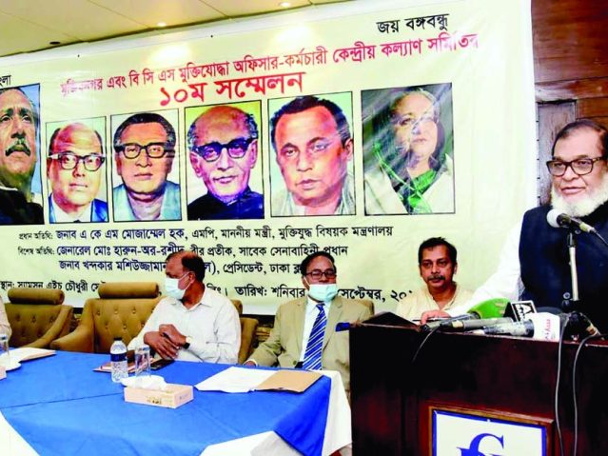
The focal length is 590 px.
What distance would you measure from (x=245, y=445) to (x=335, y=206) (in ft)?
7.13

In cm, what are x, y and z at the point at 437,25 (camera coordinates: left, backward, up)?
(-79, -348, 120)

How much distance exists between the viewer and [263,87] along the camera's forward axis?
3913mm

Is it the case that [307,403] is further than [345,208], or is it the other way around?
[345,208]

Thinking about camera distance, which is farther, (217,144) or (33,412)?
(217,144)

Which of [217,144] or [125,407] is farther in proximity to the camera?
[217,144]

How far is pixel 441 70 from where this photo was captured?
3500 mm

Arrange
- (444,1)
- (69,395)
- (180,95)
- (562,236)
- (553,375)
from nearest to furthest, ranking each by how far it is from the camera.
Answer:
(553,375) < (562,236) < (69,395) < (444,1) < (180,95)

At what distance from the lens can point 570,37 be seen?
3255mm

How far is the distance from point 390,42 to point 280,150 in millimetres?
968

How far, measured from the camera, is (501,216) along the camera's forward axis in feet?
11.1

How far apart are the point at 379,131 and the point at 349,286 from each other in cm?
99

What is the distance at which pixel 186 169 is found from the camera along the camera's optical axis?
412 centimetres

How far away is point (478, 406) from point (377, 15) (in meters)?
2.82

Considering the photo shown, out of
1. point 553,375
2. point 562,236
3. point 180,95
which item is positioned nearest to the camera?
point 553,375

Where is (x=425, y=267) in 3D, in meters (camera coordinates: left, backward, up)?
(-0.67, -3.24, -0.21)

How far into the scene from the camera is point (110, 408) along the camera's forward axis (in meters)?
2.08

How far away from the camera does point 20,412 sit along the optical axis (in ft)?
6.86

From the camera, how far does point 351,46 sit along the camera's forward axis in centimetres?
368

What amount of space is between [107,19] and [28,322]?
7.10 feet

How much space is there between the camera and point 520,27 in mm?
3318

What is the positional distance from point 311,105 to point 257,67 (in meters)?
0.48

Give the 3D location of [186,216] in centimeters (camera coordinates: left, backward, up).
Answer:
(83, -415, 8)
